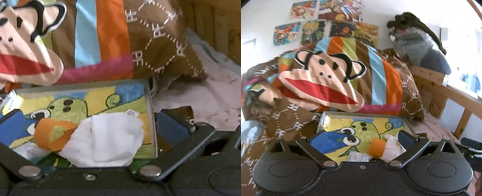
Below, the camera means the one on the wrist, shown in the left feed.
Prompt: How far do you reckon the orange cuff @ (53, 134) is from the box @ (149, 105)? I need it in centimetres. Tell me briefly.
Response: Approximately 19.6 cm.

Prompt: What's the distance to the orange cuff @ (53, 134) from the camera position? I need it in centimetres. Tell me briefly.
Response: I'd say 33.1 cm.

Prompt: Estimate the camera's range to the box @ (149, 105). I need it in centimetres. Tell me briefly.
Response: The depth is 41.6 cm.

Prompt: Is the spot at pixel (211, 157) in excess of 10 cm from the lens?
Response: no

